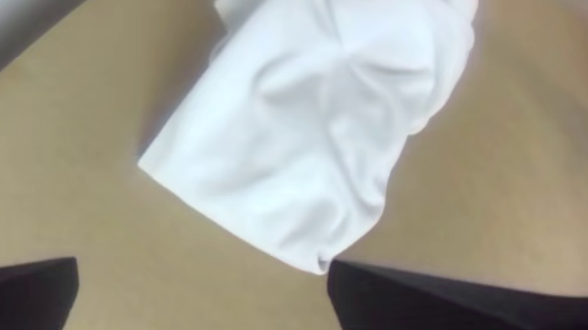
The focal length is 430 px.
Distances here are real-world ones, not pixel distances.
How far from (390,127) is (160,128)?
0.187 m

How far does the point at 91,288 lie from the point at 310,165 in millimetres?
187

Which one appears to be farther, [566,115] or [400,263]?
[566,115]

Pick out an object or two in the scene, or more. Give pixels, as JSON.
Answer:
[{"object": "t-shirt", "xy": [316, 92]}]

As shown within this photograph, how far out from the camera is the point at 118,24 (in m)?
0.388

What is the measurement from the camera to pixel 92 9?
15.40 inches

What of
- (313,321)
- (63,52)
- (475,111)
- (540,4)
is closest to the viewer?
(313,321)

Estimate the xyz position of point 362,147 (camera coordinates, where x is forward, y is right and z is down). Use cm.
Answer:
(32.2, 5.3, -1.3)

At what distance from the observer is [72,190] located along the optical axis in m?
0.308

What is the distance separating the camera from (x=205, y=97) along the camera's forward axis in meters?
0.300

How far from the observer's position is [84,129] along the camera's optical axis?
33.3 cm

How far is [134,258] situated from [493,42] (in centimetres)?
47.1

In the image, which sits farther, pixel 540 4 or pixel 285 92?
pixel 540 4

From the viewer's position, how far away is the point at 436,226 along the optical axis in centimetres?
35.8

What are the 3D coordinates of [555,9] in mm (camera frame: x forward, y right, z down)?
(566, 436, -240)

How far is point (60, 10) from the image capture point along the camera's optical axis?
1.874ft

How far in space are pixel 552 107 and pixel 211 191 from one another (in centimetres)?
42.4

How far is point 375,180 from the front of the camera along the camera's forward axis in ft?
1.070
